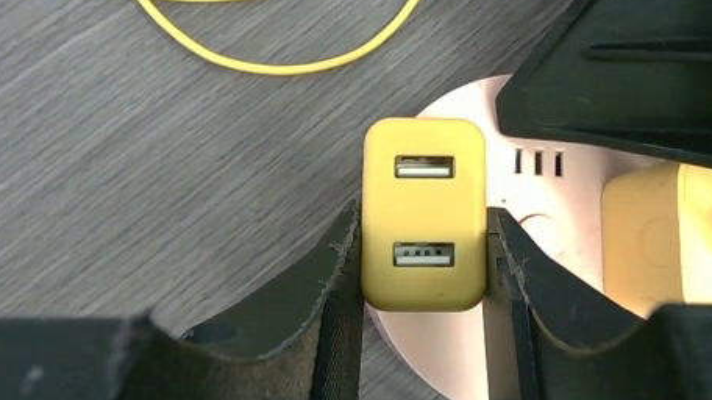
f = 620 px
Moving sideways, through which edge could the yellow plug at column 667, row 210 leave the frame only after the longer trip: right or left? Answer: left
Panning which way, left or right, would bring the yellow plug through the centre of the view before it exits? Answer: right
